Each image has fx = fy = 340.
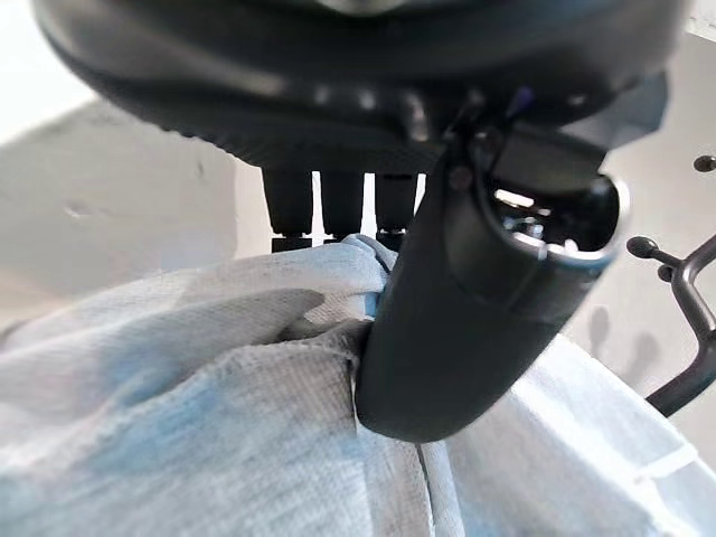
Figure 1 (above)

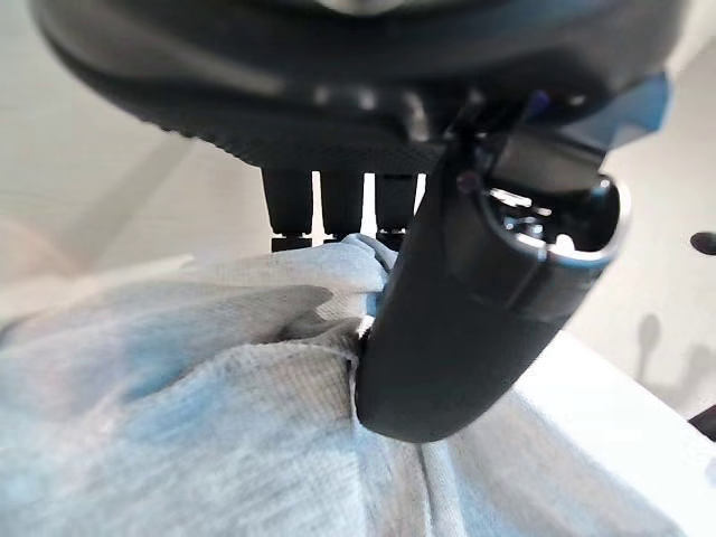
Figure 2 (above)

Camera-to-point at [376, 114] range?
2.1 inches

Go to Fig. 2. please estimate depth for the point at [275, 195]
4.7 inches

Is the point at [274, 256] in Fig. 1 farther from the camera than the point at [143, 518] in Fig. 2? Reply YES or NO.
YES

